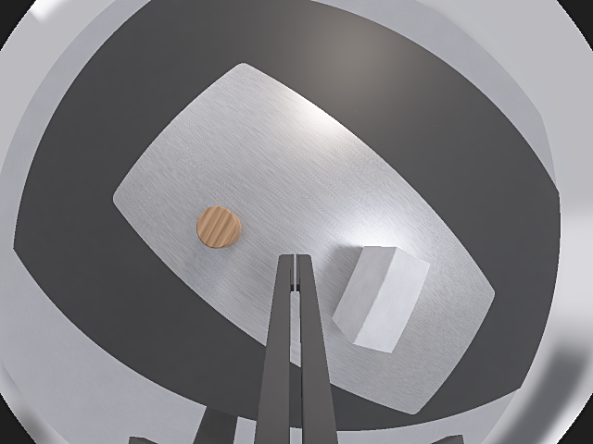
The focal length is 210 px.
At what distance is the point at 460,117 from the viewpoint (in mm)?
291

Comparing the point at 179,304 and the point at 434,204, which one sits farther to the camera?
the point at 434,204

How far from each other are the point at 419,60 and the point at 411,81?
95 mm

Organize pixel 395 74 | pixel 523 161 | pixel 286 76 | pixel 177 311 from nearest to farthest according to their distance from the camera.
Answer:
pixel 177 311
pixel 286 76
pixel 395 74
pixel 523 161

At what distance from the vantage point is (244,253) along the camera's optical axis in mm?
226

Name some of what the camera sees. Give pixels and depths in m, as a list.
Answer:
- cylinder (218, 228): 0.194 m
- box (380, 297): 0.165 m

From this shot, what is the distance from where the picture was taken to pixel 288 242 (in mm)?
232

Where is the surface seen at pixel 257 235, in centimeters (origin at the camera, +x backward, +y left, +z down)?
(-22.9, 4.3, 1.5)

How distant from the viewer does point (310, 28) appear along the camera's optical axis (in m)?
0.273

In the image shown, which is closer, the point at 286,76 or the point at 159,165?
the point at 159,165

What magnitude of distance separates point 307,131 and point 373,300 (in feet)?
0.669

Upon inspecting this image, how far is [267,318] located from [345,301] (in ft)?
0.292

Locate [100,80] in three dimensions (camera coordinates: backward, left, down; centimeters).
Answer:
(-22.0, 38.3, -27.6)

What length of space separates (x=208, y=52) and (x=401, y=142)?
335 mm

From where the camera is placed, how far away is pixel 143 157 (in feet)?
0.726

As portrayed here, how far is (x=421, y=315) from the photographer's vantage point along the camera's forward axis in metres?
0.242

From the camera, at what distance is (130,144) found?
8.69 inches

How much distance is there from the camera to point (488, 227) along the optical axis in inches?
10.79
